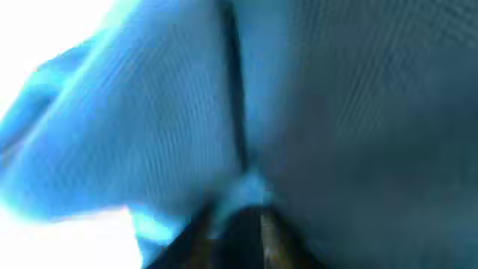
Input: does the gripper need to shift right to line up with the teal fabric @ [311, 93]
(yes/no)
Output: yes
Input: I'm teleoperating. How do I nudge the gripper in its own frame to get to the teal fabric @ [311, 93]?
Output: right by 3.1 cm, up by 4.4 cm and forward by 2.7 cm
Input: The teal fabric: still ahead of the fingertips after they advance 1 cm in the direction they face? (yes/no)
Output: yes
